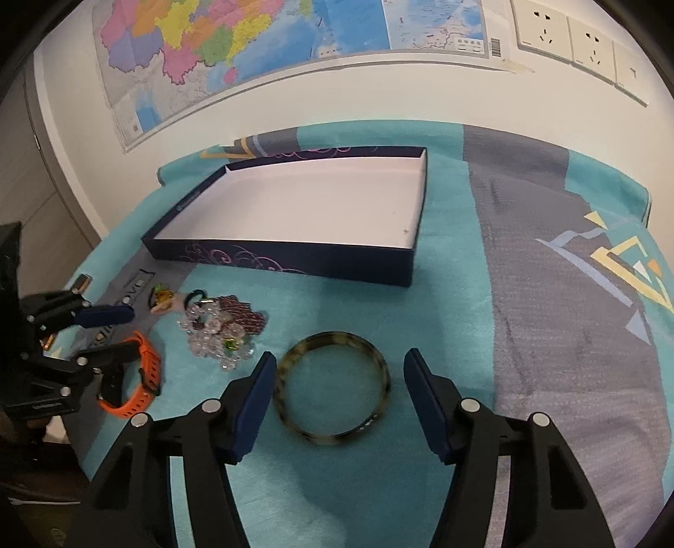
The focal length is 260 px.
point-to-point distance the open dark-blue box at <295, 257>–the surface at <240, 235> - 0.100 m
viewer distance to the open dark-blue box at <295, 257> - 0.174 m
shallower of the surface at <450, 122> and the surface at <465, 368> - the surface at <465, 368>
